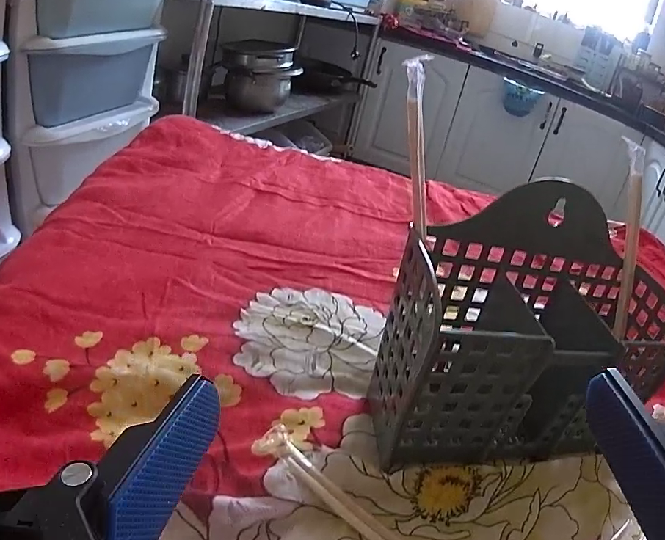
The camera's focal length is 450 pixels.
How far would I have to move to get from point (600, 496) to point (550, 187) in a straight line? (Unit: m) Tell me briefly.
~0.20 meters
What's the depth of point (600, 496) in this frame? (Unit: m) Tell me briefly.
That's 0.22 meters.
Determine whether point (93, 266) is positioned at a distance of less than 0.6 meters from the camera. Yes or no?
Yes
